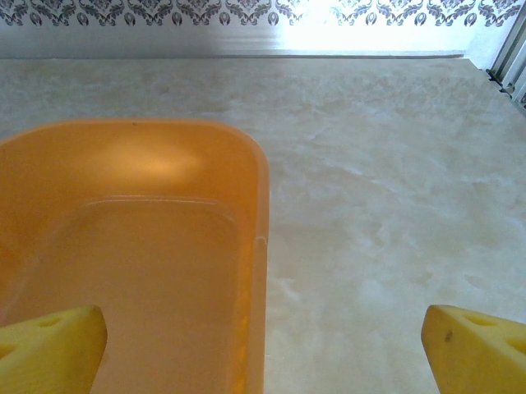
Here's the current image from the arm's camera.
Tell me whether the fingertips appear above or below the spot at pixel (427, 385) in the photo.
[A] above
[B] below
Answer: A
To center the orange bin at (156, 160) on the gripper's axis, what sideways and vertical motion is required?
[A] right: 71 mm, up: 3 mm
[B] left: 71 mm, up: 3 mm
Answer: B
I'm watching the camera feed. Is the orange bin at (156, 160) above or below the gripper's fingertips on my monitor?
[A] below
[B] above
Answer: B
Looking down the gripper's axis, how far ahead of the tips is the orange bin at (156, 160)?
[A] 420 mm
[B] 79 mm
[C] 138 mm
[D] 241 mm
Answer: C
